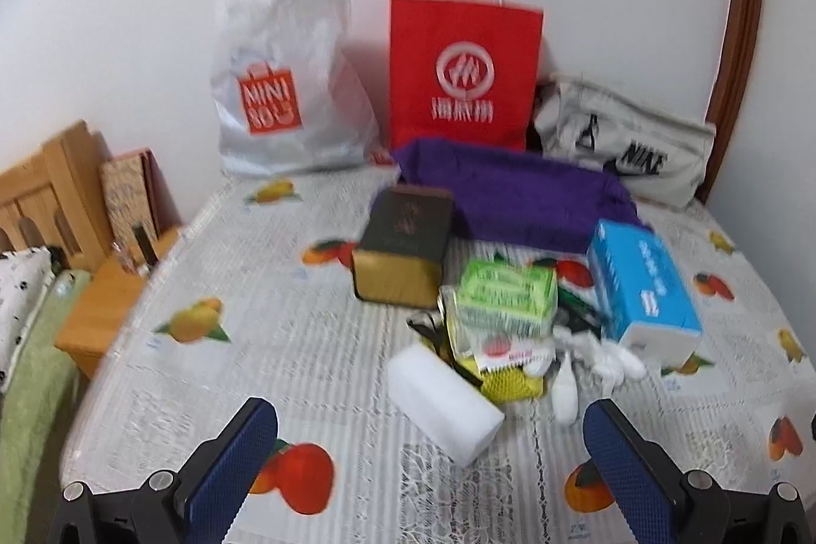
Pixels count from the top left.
Prompt: If this picture were rotated 180 degrees, would the blue tissue pack end up to the right or left of the white sponge block at x=455, y=417?
Response: Left

Prompt: If you slide a sheet of paper up over the printed photo from its bottom edge, which of the blue tissue pack or the white sponge block at x=455, y=417 gets hidden first?
Response: The white sponge block

Prompt: Exchanging the white sponge block at x=455, y=417 with the blue tissue pack, does the blue tissue pack travel toward the image's right or left side?
Response: Left

